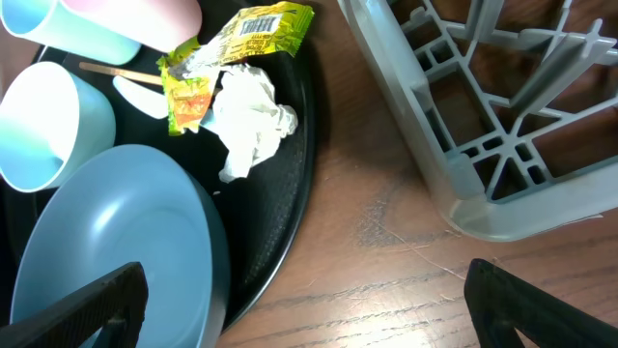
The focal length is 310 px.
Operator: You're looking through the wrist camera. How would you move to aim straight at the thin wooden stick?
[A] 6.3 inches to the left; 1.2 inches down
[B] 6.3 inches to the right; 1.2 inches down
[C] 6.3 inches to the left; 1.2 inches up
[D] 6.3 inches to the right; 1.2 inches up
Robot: C
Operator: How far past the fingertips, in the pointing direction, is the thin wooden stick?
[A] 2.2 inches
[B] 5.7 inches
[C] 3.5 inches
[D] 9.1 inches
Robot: D
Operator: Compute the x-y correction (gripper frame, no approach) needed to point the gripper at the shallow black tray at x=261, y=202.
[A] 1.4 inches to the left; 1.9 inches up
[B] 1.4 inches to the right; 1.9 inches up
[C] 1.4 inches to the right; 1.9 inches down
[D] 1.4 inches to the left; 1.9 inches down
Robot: D
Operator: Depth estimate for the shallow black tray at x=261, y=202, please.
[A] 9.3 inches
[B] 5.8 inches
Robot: A
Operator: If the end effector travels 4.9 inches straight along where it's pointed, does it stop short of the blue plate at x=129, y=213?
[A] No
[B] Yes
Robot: B
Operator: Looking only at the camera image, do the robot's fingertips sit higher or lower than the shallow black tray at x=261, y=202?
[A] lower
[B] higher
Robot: A
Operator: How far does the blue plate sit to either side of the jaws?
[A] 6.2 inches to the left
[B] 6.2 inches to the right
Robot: A
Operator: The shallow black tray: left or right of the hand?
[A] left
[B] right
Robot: A
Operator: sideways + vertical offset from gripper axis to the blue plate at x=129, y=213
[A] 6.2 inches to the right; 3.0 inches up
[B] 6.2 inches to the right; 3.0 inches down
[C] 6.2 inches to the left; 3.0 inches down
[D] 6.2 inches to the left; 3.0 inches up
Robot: C
